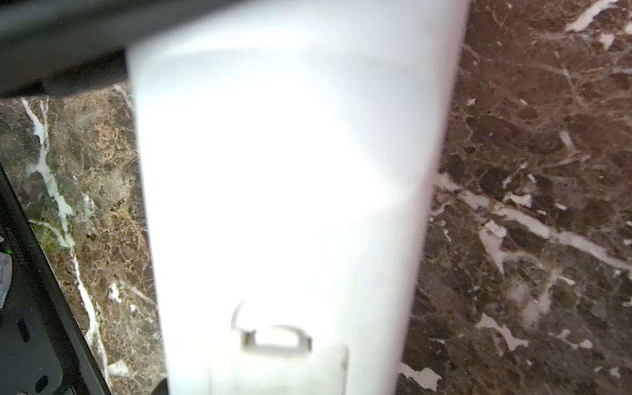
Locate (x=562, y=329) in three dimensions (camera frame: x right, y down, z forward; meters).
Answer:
(0.101, 0.051, 0.160)

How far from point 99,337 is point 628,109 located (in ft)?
0.972

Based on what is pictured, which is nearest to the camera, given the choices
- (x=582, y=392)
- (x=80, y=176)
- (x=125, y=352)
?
(x=582, y=392)

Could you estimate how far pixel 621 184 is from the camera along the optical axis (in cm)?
16.7

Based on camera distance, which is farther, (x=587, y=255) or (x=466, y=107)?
(x=466, y=107)

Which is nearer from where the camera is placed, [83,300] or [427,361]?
[427,361]

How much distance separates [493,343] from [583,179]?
0.258 ft

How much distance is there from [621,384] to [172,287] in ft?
0.591

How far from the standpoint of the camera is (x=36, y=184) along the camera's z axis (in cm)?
23.9

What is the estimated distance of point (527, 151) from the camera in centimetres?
17.8

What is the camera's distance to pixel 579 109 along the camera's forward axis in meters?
0.177

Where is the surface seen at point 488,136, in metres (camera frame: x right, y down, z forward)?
(0.082, -0.028, 0.182)

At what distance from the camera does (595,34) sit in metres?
0.183

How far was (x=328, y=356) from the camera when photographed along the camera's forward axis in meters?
0.057

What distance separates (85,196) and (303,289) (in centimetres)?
23.6

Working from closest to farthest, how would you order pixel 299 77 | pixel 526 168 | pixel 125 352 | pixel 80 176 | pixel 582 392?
pixel 299 77, pixel 582 392, pixel 526 168, pixel 125 352, pixel 80 176

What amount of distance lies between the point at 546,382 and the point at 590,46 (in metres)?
0.144

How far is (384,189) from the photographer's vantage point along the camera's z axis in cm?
5.1

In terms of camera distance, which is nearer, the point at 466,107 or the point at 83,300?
the point at 466,107

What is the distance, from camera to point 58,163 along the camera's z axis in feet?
0.783

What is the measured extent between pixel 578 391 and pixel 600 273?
46mm

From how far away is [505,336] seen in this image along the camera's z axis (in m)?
0.163

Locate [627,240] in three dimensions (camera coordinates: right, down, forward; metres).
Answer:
(0.127, 0.017, 0.163)
